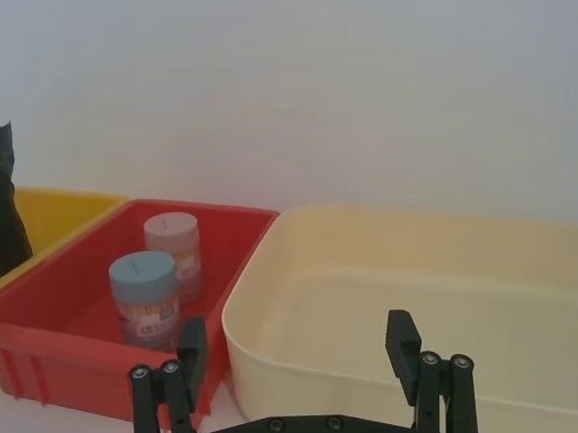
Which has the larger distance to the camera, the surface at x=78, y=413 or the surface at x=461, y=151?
the surface at x=461, y=151
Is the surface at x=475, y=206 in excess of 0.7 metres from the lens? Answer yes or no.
no
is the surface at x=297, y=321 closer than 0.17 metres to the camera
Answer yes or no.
no
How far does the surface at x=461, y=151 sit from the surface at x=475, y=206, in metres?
about 0.067 metres
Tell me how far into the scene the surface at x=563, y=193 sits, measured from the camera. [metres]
about 0.477 metres
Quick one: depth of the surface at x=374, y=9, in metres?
about 0.443 metres
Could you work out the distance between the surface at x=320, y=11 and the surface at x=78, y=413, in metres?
about 0.427 metres
